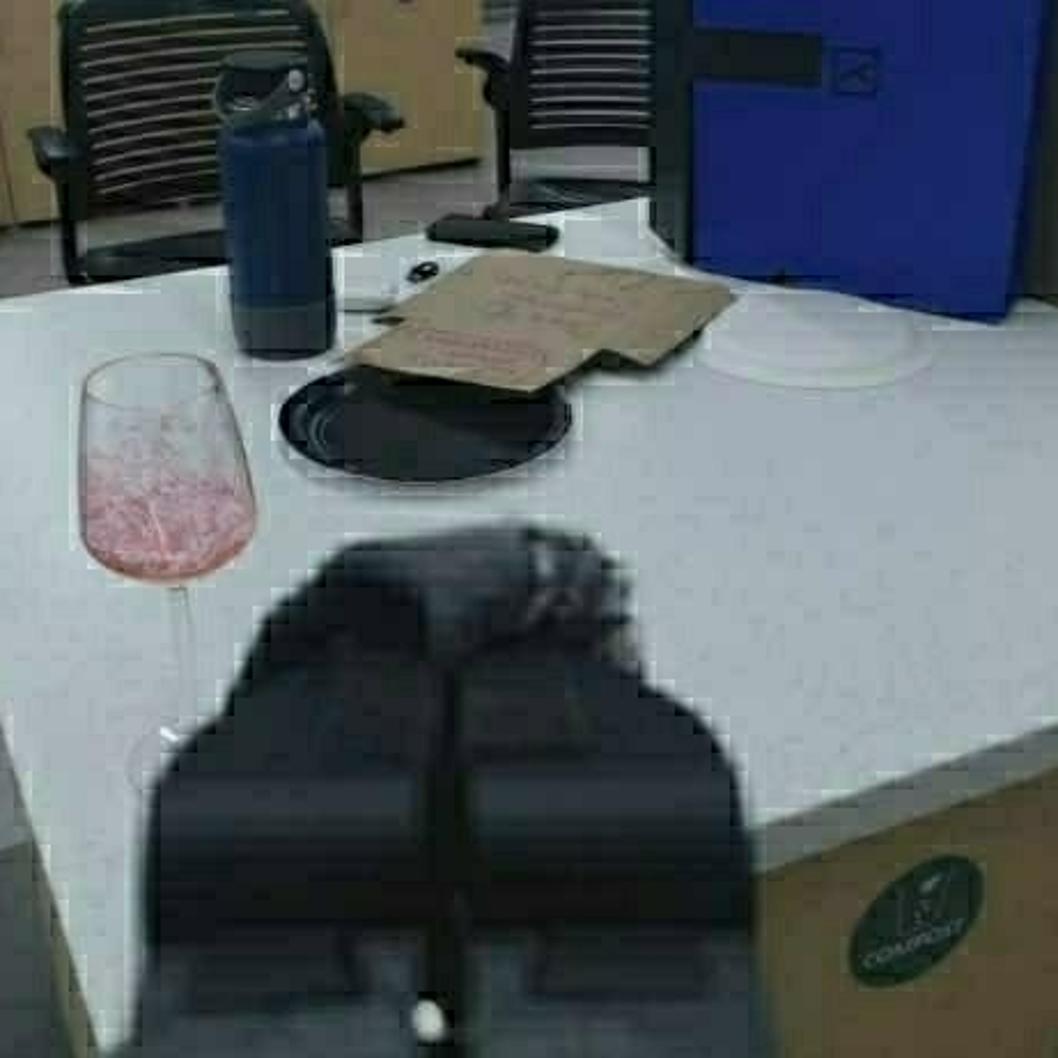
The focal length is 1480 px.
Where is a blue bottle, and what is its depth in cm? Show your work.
Location: (278, 209)
Opposite edges: (265, 54), (287, 356)
Size in the image = √((287 − 265)² + (356 − 54)²) = 303 px
True size ≈ 23.9 cm
Distance = focal length × true size ÷ size in the image = 1480 × 23.9 ÷ 303 = 116.7 cm
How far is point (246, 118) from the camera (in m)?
1.124
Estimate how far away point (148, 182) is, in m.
2.357
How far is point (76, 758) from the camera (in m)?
0.753
